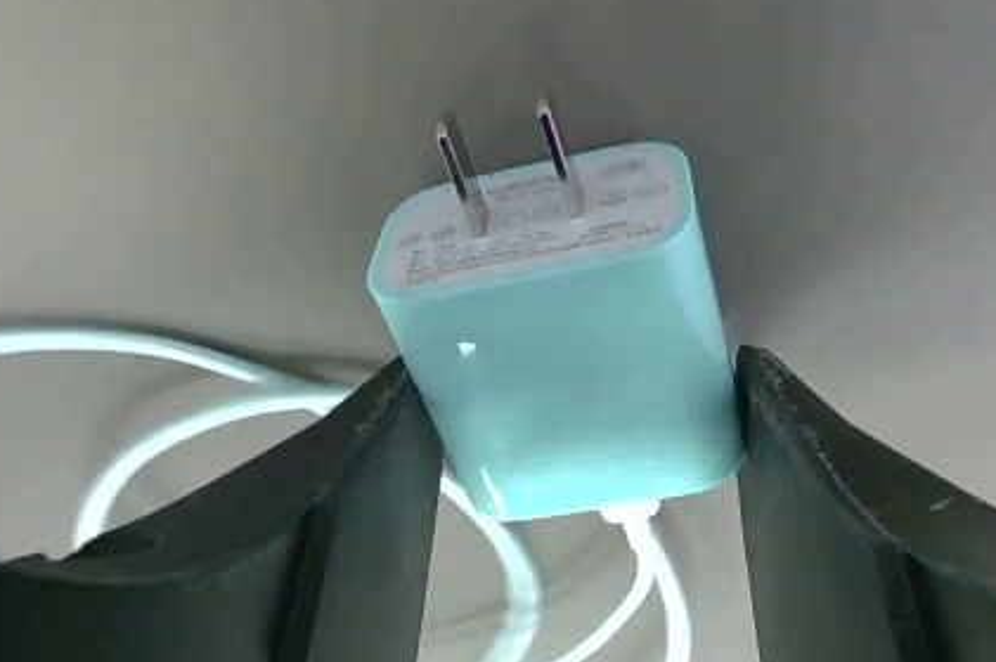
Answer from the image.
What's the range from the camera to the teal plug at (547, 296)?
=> 108 mm
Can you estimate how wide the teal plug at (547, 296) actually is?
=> 39 mm
